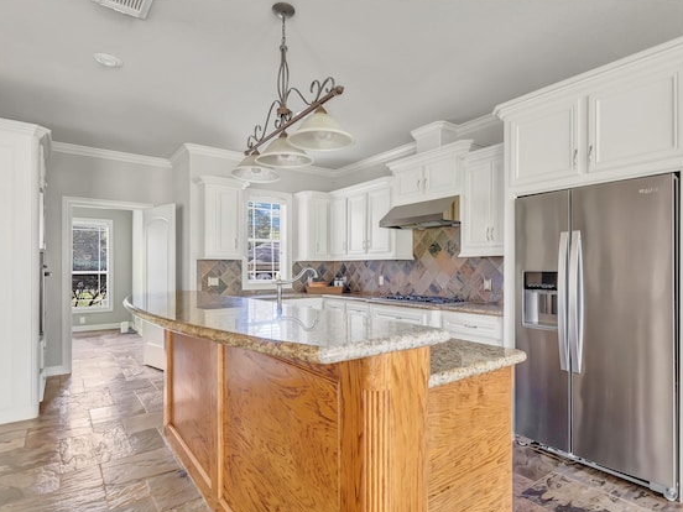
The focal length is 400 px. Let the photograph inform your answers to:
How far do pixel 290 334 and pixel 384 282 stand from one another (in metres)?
4.18

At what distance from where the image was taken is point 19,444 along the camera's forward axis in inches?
115

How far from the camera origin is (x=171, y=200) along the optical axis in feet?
18.0

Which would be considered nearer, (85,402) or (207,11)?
(207,11)

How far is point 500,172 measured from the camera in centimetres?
344

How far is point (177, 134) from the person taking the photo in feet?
14.7

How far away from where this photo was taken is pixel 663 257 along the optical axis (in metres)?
2.12

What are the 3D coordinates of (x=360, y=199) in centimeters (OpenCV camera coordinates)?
(25, -73, 518)

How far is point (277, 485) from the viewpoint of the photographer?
1461 mm

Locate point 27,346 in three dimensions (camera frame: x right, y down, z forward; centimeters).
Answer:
(-262, 76, 342)

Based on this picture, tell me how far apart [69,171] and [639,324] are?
18.9 feet

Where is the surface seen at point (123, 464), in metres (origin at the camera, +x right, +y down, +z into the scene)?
(-1.40, 1.33, 2.61)

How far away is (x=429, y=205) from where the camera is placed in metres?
3.99

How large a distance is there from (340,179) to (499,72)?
340 centimetres

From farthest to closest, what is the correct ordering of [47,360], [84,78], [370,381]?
[47,360]
[84,78]
[370,381]

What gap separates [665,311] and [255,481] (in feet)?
7.27

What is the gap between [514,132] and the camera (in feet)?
9.45

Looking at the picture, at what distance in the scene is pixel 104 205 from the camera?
5.11 metres

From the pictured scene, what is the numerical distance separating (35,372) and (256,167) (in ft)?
8.74

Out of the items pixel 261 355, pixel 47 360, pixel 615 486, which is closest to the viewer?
pixel 261 355

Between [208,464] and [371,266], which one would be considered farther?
[371,266]

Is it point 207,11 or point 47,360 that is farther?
point 47,360

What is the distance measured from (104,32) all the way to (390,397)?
285cm
